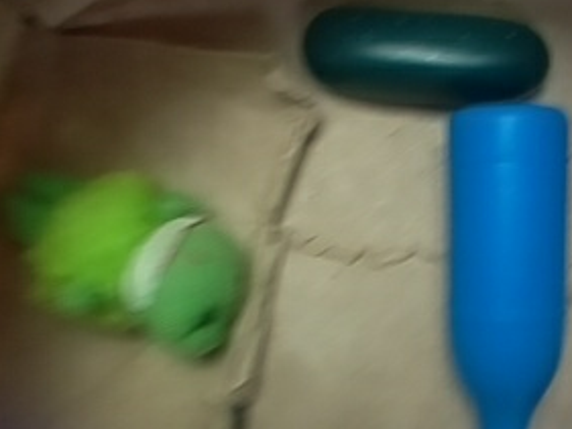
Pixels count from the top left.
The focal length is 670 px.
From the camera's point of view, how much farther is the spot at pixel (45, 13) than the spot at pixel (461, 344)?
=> The offset in depth of the spot at pixel (45, 13) relative to the spot at pixel (461, 344) is 0.034 m.
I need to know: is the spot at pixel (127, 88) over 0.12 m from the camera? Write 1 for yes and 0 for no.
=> 1
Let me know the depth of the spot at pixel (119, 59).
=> Judging by eye, the spot at pixel (119, 59) is 0.226 m from the camera.
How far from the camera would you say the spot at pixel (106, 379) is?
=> The estimated depth of the spot at pixel (106, 379) from the camera is 0.212 m.
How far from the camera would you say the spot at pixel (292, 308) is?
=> Relative to the camera, the spot at pixel (292, 308) sits at a depth of 0.209 m.
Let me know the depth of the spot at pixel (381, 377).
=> The distance between the lens and the spot at pixel (381, 377) is 0.201 m.
